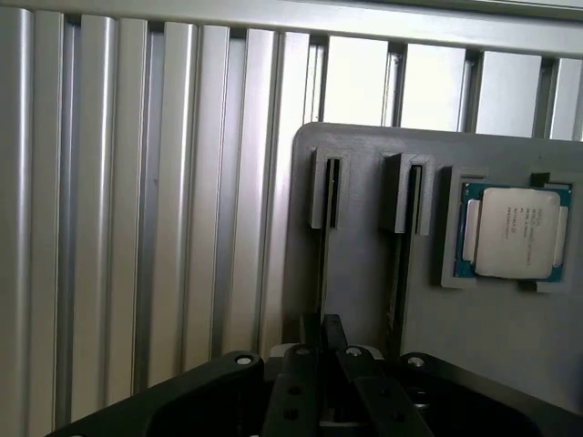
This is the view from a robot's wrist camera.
Q: Please estimate how far the grey holder at <483, 338> lies from the processor chip at <515, 230>. Round it. Reply in plain English.
A: Estimated: 0.06 m.
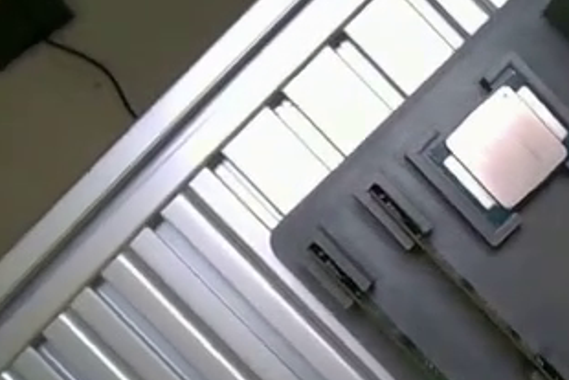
Q: Please estimate how far the power adapter at <11, 19> lies from the processor chip at <503, 147>. Round it. Reply in plain English.
A: Estimated: 1.17 m.
